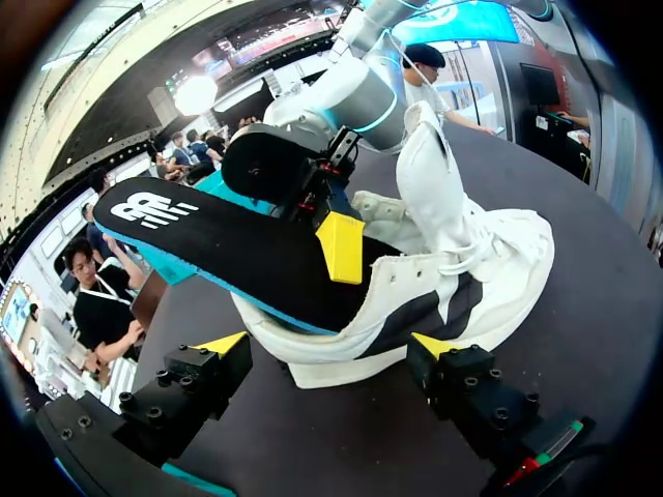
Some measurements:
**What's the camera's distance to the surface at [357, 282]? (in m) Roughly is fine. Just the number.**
0.13

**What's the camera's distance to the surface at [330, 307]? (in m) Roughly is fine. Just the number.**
0.12

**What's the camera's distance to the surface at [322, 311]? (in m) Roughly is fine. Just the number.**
0.11

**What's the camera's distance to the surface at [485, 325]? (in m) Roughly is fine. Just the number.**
0.13

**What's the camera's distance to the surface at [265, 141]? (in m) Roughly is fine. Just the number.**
0.16

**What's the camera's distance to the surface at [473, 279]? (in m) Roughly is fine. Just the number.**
0.13

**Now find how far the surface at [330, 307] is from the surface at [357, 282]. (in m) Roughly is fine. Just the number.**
0.02

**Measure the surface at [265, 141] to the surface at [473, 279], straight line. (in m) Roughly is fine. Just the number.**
0.19

